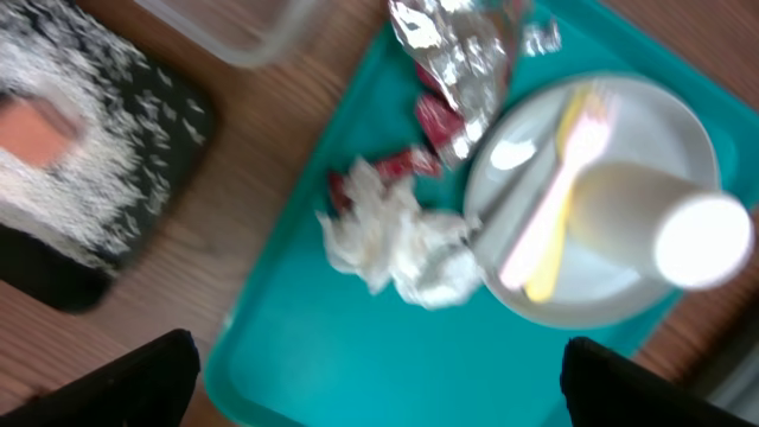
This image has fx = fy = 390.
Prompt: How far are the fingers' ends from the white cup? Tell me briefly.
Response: Around 20.0 centimetres, I'd say.

